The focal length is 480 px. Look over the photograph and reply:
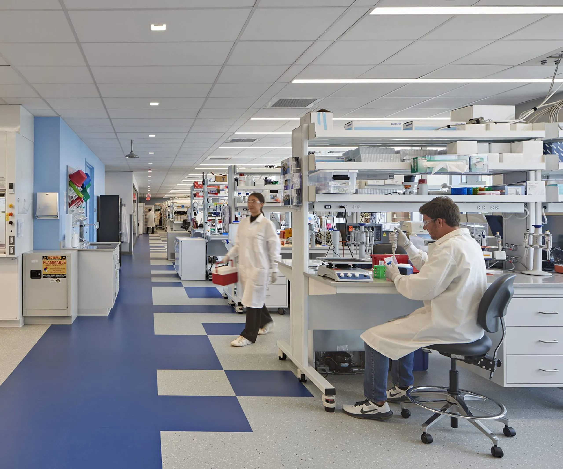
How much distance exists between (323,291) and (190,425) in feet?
4.02

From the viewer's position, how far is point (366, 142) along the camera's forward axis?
3.87 metres

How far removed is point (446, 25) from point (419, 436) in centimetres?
307

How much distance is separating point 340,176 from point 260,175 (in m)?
4.46

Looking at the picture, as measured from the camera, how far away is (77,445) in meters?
2.65

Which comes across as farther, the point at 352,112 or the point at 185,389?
the point at 352,112

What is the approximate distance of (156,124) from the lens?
766cm

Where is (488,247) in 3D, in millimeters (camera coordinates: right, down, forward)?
(1651, 105, 3859)

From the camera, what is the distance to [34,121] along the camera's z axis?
668cm

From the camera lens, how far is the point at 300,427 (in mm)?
2902

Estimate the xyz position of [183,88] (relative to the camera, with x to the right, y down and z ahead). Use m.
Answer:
(-1.12, -1.68, 5.54)

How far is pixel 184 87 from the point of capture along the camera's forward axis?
218 inches

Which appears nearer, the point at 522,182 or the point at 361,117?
the point at 522,182

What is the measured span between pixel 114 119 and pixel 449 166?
212 inches

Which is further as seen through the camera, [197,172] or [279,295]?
[197,172]

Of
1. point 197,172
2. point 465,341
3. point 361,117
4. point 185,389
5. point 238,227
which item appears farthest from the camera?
point 197,172

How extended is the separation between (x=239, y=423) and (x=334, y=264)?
1264 millimetres

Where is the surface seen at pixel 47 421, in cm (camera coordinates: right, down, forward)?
(-143, 114, 296)

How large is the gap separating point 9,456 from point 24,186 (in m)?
4.22

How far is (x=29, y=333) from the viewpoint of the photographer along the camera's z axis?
521 centimetres

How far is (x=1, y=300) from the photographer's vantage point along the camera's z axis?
17.9 feet

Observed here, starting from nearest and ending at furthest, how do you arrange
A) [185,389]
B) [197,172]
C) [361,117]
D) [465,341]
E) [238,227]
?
[465,341], [185,389], [238,227], [361,117], [197,172]

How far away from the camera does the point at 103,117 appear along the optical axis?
7.09 metres
